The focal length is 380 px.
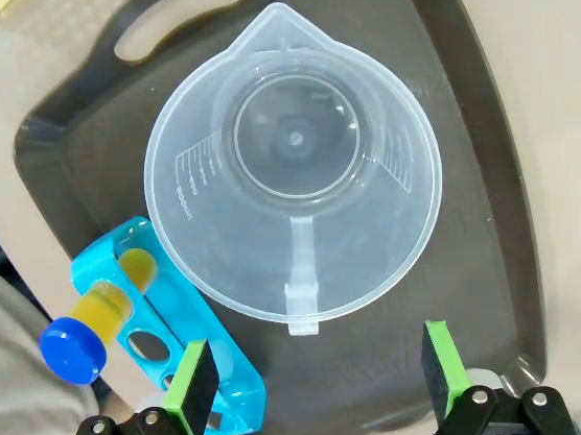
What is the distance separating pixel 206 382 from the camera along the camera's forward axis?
0.12 meters

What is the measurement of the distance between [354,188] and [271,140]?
0.188 ft

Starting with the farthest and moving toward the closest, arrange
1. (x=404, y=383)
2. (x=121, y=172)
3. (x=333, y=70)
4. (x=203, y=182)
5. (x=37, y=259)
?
(x=404, y=383), (x=37, y=259), (x=121, y=172), (x=333, y=70), (x=203, y=182)

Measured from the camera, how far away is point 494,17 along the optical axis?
193 mm

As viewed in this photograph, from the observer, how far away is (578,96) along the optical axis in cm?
20.7

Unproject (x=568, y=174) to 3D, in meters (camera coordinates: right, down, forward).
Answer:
(0.207, -0.034, 0.228)

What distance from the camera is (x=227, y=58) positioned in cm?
10.5

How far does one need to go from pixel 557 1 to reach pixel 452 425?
26.9cm

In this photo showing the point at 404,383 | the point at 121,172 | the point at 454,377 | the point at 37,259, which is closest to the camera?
the point at 454,377

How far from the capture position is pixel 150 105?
21.8 centimetres

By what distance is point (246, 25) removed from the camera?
0.20 m

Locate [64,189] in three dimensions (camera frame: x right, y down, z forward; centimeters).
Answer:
(-15.6, -2.1, 23.0)

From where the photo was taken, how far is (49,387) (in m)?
0.32

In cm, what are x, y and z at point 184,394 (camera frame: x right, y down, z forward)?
(-3.2, 5.3, 10.3)

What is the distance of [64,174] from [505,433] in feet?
0.91

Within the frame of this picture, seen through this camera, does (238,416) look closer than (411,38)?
No

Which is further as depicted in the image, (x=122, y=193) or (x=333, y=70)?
(x=122, y=193)

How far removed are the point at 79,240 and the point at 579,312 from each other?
42.2cm

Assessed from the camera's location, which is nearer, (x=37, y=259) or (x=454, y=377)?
(x=454, y=377)

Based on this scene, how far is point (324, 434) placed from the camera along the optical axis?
323 millimetres

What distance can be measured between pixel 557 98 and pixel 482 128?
0.08 meters

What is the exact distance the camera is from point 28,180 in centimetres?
20.9

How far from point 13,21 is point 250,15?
17.8cm
